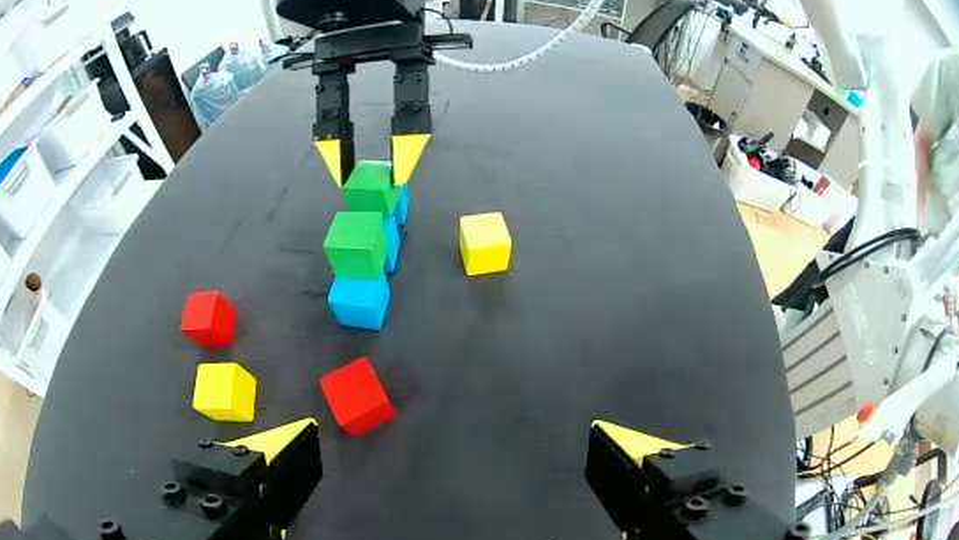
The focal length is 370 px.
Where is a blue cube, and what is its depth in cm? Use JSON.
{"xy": [358, 300], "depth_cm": 21.9}
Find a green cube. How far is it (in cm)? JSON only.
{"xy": [355, 242], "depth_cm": 20.7}
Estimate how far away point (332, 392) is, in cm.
18.9
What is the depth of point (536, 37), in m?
0.555
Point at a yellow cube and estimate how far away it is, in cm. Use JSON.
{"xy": [483, 237], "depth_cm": 24.6}
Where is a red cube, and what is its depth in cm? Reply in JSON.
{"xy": [358, 401], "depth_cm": 18.6}
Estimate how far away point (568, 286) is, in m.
0.260
